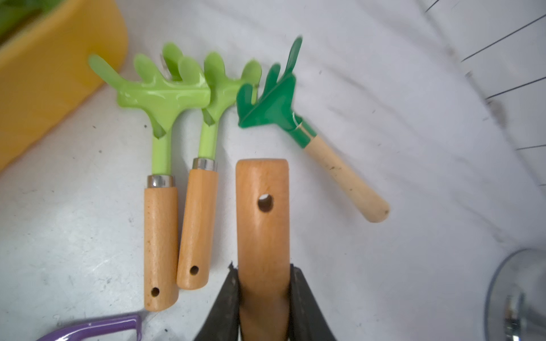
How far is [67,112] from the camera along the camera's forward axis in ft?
0.458

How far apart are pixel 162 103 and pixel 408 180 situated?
23.4 centimetres

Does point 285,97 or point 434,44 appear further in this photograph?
point 434,44

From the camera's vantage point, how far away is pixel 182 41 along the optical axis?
0.536 ft

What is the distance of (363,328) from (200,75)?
0.791 ft

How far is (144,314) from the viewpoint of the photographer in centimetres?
14.2

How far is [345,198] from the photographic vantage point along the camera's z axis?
179mm

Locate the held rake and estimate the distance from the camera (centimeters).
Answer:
[263,212], 7.2 centimeters

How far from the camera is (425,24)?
0.719ft

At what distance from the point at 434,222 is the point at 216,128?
231mm

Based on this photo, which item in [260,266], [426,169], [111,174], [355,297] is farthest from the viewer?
[426,169]

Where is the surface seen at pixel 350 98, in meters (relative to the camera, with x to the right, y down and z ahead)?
(0.085, -0.067, 0.191)

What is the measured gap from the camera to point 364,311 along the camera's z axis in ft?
0.566

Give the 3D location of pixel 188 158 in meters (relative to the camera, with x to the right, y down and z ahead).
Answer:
(-0.063, -0.009, 0.156)

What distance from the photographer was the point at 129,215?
0.145 meters

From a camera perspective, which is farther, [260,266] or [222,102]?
[222,102]

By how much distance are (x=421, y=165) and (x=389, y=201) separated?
2.13 inches

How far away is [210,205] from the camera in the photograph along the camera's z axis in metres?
0.139
